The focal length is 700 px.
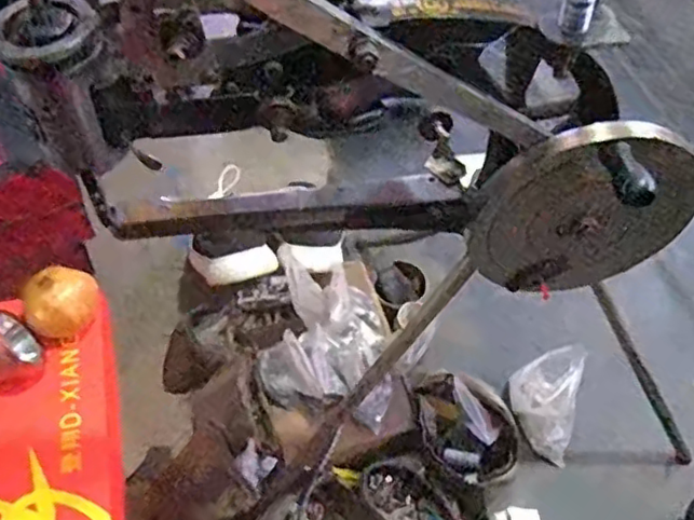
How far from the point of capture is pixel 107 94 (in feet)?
1.30

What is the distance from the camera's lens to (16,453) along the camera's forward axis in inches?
26.56

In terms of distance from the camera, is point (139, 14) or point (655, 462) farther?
point (655, 462)

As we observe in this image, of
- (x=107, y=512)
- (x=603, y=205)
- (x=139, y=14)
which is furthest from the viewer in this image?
(x=107, y=512)

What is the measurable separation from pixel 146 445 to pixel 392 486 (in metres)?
0.29

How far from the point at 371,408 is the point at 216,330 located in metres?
0.20

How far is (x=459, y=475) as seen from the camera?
2.528ft

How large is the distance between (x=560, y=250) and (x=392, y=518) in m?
0.36

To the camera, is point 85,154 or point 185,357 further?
point 185,357

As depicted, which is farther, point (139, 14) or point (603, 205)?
point (603, 205)

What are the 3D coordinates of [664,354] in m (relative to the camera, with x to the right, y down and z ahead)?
(0.423, 0.126, 0.939)

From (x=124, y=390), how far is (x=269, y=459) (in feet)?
0.73

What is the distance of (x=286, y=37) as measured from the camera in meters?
0.43

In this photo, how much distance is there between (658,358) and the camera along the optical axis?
933 millimetres

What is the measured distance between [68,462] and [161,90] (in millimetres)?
437

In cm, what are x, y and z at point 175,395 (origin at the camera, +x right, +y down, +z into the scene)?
(-20.4, 16.1, 83.4)

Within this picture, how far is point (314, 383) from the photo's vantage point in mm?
758

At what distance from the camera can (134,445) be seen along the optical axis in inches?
32.13

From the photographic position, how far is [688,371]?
0.93m

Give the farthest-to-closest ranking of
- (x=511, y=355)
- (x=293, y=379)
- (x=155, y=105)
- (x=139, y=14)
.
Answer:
(x=511, y=355)
(x=293, y=379)
(x=155, y=105)
(x=139, y=14)

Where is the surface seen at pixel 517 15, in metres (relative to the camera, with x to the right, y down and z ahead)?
(0.098, -0.140, 0.404)

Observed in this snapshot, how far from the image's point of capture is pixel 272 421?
0.75 metres

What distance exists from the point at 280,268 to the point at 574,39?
0.49 m
